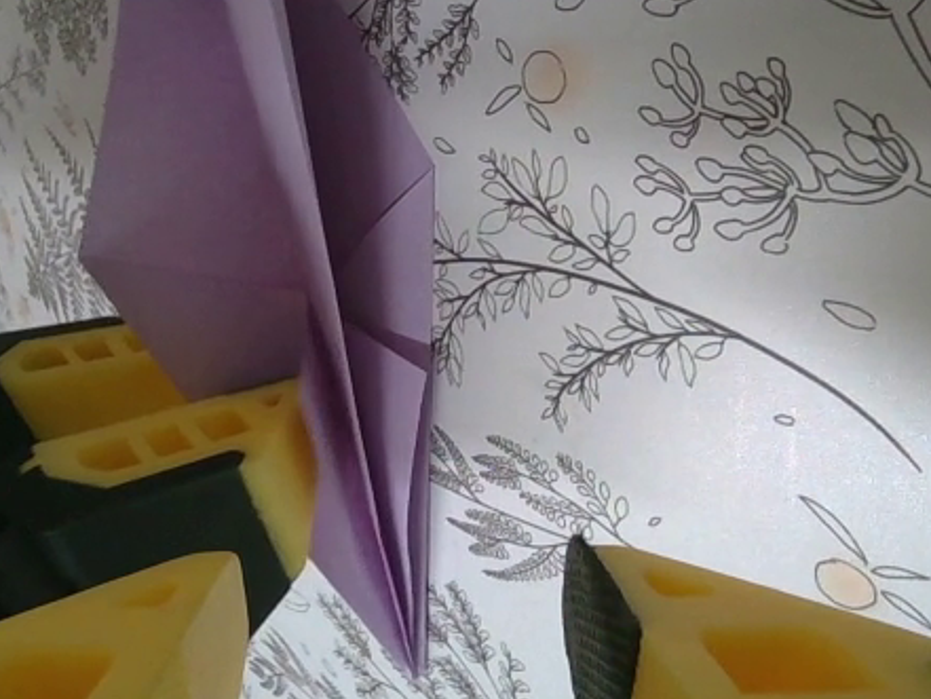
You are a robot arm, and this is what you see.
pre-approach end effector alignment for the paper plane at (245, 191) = 32 mm to the left; 15 mm up
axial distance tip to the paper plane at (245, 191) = 92 mm
